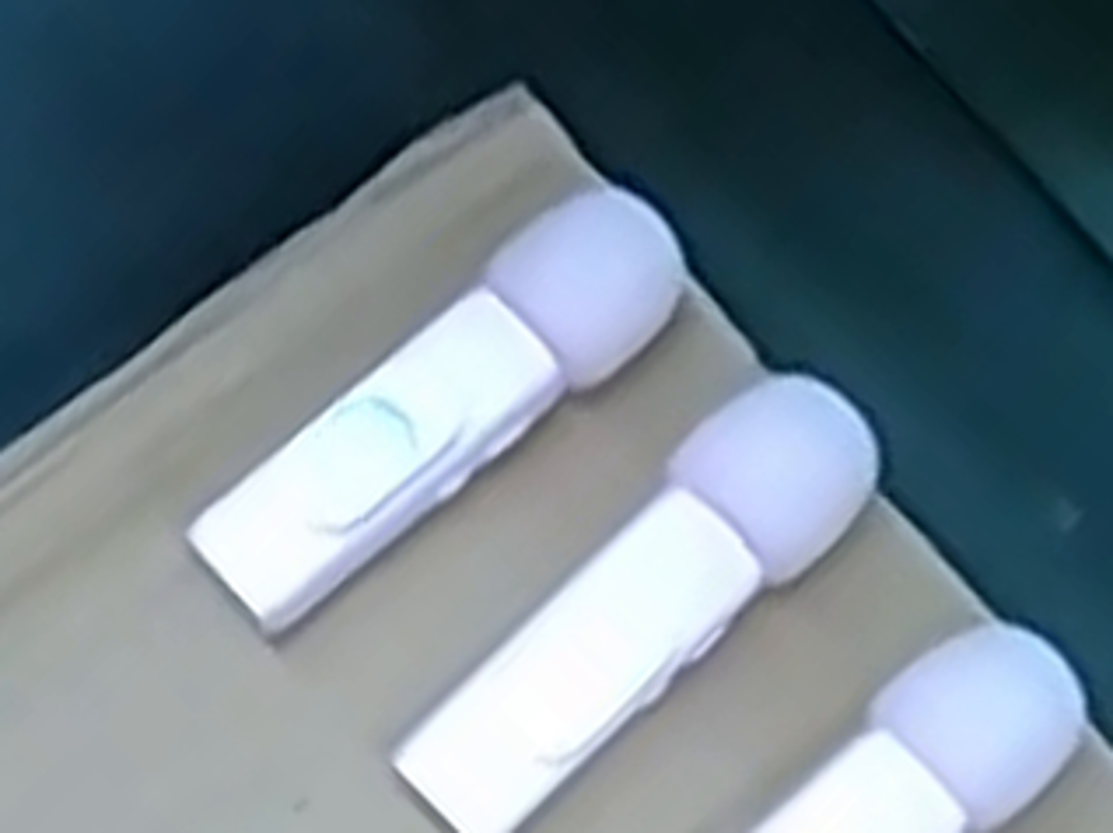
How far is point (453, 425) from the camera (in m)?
0.292
